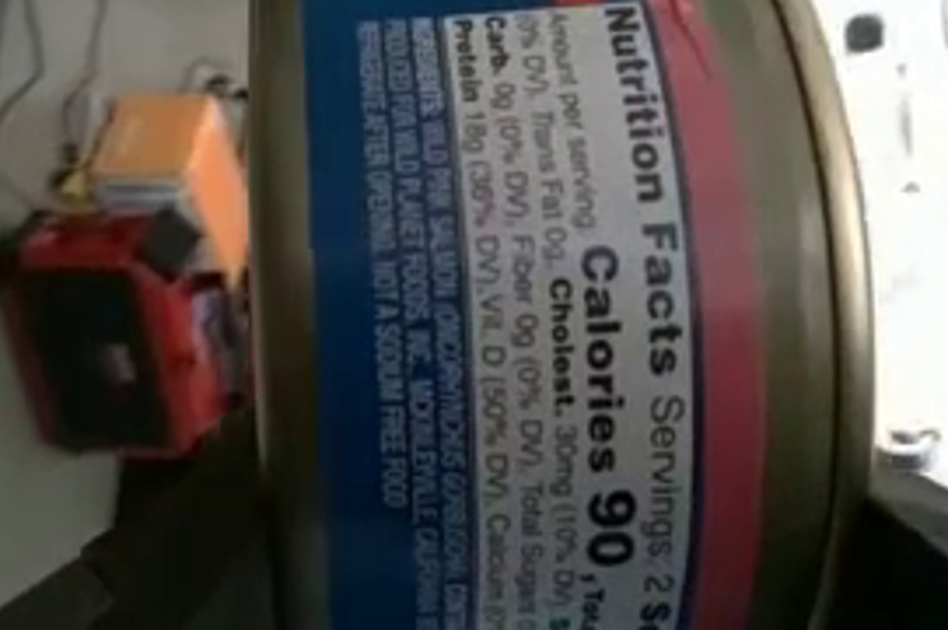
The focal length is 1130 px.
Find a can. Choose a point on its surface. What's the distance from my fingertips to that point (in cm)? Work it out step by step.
Where the fingertips would meet: at (545, 456), depth ≈ 10.9 cm
Can: at (540, 299), depth ≈ 8.2 cm
Forward = object depth - fingertip depth = 8.2 - 10.9 = -2.7 cm
Right of the fingertips ≈ -0.3 cm
Down from the fingertips ≈ -1.6 cm
Total distance = √(forward² + right² + down²) = √((-2.7)² + (-0.3)² + (-1.6)²) = 3.2 cm
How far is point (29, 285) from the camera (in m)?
2.202
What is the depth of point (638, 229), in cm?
8.3
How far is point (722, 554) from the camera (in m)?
0.087
